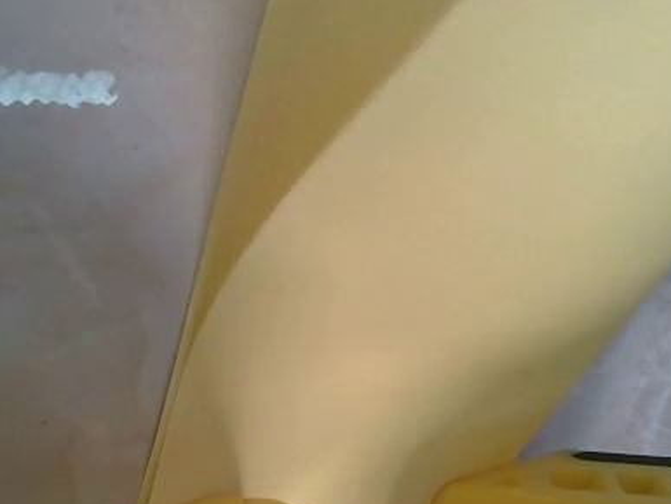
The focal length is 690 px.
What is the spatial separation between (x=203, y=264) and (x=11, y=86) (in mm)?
29

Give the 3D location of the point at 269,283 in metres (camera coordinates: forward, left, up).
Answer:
(0.084, 0.008, -0.004)

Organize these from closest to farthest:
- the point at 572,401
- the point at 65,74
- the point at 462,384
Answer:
the point at 65,74 < the point at 462,384 < the point at 572,401

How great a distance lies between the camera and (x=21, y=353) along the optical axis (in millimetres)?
62

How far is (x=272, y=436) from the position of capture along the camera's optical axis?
9.3cm

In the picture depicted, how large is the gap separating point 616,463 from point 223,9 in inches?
3.96

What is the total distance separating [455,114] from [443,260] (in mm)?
23

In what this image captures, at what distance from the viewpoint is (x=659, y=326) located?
225mm

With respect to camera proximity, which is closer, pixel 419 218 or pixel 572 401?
pixel 419 218

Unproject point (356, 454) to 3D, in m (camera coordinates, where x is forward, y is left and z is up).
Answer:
(0.110, -0.003, -0.032)

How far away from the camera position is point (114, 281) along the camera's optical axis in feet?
0.222

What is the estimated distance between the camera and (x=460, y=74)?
0.336ft

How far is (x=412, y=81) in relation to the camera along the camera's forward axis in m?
0.095

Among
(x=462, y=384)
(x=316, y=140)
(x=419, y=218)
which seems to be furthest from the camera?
(x=462, y=384)

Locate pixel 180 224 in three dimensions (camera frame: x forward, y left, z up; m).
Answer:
(0.073, 0.017, 0.003)

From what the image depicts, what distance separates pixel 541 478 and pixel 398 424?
27 mm

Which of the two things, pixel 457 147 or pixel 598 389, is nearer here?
pixel 457 147

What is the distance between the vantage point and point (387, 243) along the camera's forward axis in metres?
0.101

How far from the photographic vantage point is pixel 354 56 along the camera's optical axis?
0.085m

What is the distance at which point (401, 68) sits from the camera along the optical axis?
0.303 ft

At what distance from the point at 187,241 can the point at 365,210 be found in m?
0.029

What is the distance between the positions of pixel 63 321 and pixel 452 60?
0.065m

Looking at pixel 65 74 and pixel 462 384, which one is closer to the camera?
pixel 65 74
